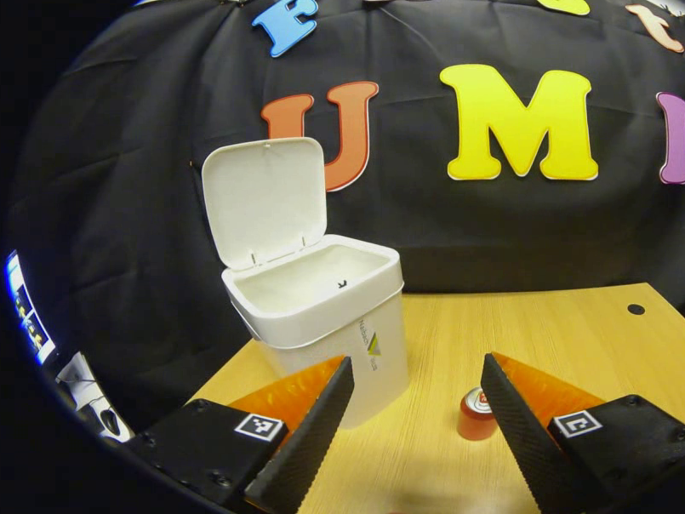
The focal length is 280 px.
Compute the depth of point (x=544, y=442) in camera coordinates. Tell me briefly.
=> Looks like 0.049 metres.
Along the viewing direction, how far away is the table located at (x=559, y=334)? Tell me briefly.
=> Estimated at 0.414 metres.
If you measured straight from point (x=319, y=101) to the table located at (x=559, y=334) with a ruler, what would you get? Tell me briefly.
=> Around 0.817 metres.
